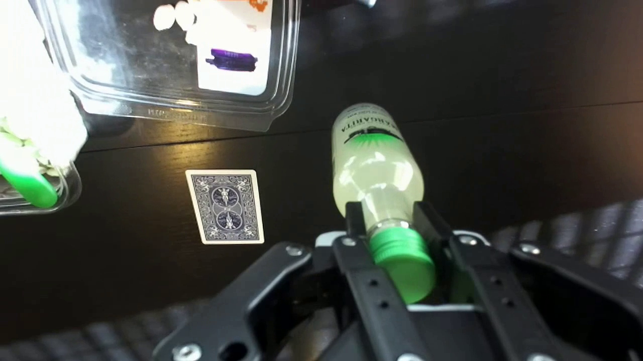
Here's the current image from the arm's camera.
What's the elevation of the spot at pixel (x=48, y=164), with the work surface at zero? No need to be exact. About 6 cm.
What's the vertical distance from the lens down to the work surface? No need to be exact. About 28 cm.
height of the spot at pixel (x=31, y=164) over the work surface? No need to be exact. About 6 cm.
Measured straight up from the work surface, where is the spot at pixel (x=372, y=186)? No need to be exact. About 14 cm.
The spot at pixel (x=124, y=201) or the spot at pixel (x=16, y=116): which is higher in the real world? The spot at pixel (x=16, y=116).
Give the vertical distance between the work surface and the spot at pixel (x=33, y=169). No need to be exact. About 6 cm.
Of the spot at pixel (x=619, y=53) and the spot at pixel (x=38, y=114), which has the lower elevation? The spot at pixel (x=619, y=53).
